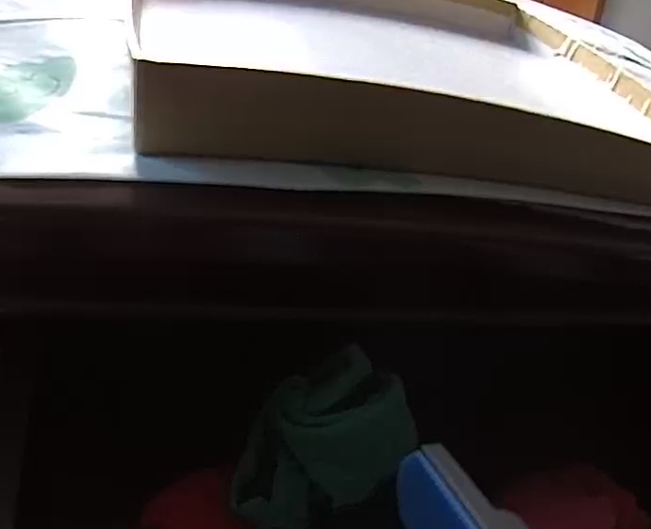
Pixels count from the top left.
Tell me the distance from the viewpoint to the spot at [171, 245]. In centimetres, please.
16.5 centimetres

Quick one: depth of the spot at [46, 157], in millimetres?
161 millimetres

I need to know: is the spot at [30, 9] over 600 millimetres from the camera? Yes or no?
no

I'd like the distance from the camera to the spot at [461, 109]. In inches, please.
7.4 inches

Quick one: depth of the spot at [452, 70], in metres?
0.331 metres

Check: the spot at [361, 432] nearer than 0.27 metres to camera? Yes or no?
yes

